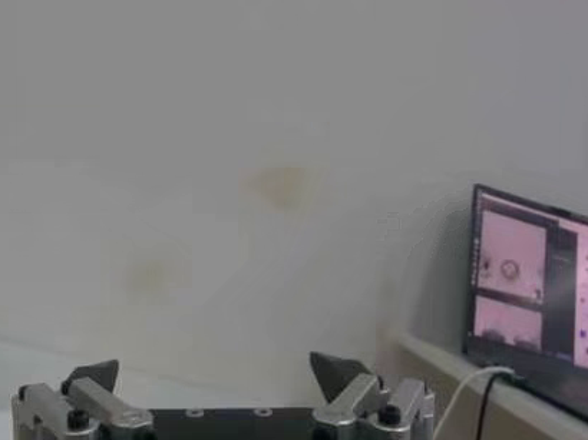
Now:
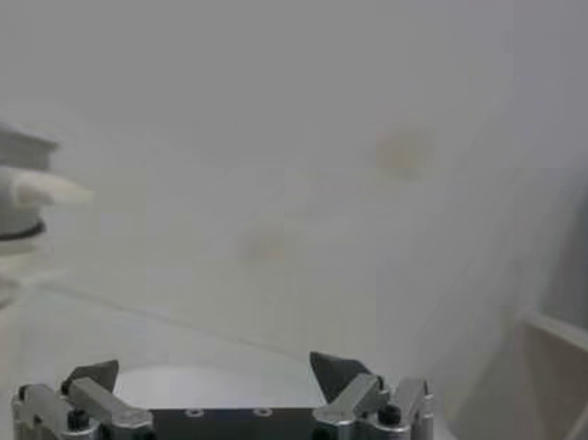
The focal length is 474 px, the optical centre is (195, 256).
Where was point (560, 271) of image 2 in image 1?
[423, 295]
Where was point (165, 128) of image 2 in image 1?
[53, 154]
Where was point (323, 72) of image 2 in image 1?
[210, 105]
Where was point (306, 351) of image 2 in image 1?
[197, 377]
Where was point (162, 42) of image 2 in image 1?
[50, 67]
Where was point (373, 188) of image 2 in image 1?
[258, 218]
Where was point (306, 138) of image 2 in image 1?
[194, 168]
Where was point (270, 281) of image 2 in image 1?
[161, 308]
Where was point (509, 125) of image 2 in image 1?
[378, 162]
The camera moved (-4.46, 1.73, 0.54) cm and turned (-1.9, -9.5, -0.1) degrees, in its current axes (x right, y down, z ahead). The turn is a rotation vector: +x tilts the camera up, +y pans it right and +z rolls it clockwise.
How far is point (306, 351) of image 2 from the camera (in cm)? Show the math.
Same point in image 1: (197, 377)
Lens distortion: small
Without the rotation = (197, 377) rotated by (1.9, 9.5, 0.1) degrees = (276, 362)
Parallax in x = 276 - 306 = -30 px
Pixels from centre = 276 - 195 = 81 px
Depth = (focal length × move right - pixels from centre × move ahead) / parallax = (474 × (-4.46) - 81 × 0.54) / (-30) = (-2114.04 - 43.74) / (-30) = -2157.78 / (-30) = 71.9 cm
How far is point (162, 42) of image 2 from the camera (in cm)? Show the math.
Same point in image 1: (50, 67)
Lens distortion: small
Without the rotation = (50, 67) rotated by (1.9, 9.5, 0.1) degrees = (131, 55)
Parallax in x = 131 - 162 = -31 px
Pixels from centre = 131 - 195 = -64 px
Depth = (focal length × move right - pixels from centre × move ahead) / parallax = (474 × (-4.46) - (-64) × 0.54) / (-31) = (-2114.04 - (-34.56)) / (-31) = -2079.48 / (-31) = 67.1 cm
